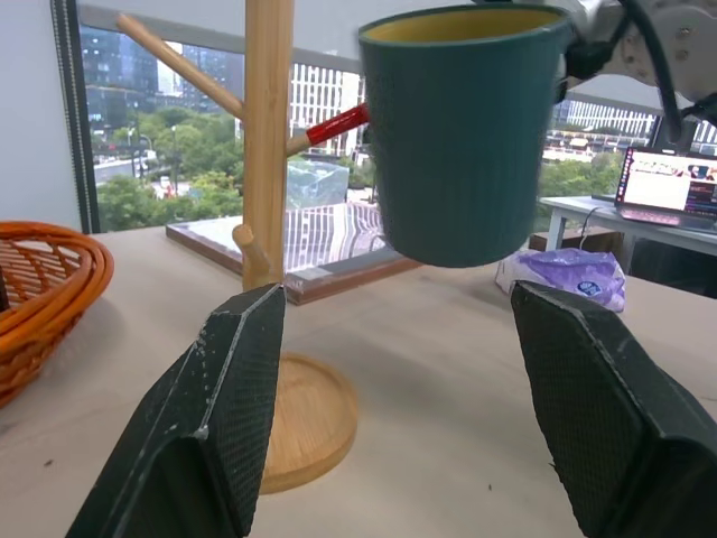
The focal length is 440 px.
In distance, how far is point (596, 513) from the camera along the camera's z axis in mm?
68

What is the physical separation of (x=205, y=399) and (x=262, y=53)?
0.587 feet

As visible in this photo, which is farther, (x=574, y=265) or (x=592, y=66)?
(x=574, y=265)

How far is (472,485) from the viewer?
0.782 feet

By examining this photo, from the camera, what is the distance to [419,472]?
24.6 centimetres

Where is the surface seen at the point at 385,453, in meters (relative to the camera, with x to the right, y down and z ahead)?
(0.016, 0.107, 0.260)

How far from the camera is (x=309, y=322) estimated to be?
421 millimetres

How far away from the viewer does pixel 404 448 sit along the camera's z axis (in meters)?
0.265

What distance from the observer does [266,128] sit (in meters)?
0.209

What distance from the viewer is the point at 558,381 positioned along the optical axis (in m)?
0.078

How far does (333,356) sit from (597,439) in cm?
30.5

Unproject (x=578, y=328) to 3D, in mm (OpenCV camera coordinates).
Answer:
(36, 9, 73)

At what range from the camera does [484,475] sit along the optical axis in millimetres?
246

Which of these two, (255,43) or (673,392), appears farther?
(255,43)

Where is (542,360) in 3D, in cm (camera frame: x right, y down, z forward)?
(3.5, 1.7, 8.5)

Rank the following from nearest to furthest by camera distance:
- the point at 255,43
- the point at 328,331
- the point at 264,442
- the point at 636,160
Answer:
the point at 264,442
the point at 255,43
the point at 328,331
the point at 636,160

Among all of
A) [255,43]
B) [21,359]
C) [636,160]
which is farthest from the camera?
[636,160]

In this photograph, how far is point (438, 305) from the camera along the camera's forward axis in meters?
0.484

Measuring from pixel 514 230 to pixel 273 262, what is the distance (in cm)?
13.1

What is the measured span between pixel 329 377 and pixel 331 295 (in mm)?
196

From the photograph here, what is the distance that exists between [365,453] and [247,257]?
0.436ft

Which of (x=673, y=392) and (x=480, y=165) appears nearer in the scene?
(x=673, y=392)
